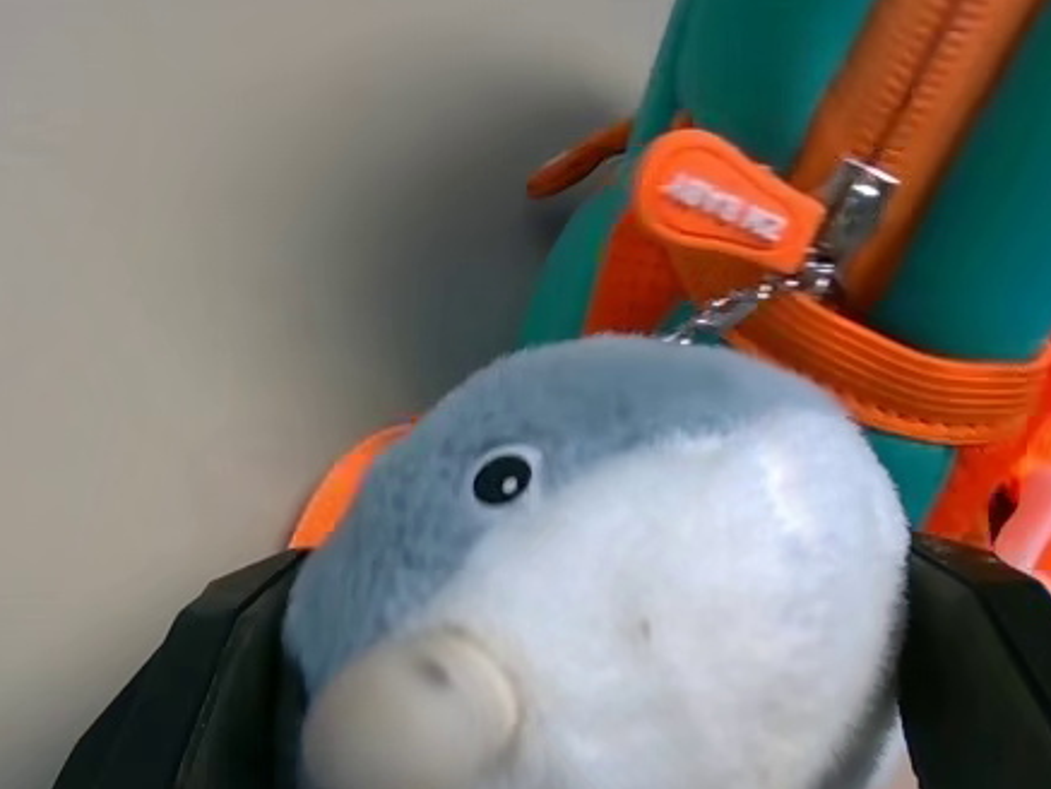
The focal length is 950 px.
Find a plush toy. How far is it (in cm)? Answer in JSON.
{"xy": [592, 621], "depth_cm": 9.5}
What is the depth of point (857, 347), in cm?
14.0
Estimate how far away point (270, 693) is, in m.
0.103
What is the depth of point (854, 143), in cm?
13.4
